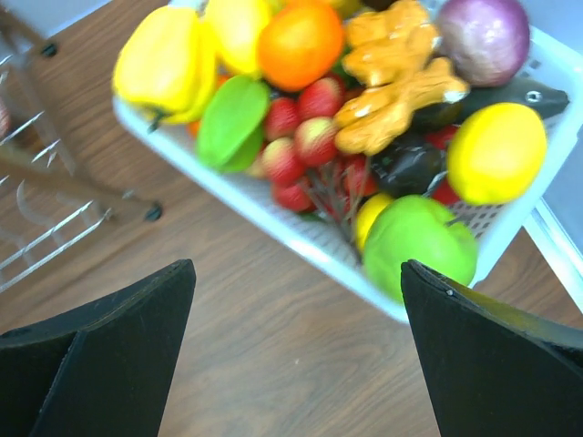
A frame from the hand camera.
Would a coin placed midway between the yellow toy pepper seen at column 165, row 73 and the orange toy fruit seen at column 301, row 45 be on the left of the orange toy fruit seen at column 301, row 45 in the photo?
Yes.
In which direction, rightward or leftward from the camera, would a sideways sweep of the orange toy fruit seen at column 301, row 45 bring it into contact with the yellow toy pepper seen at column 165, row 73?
Leftward.
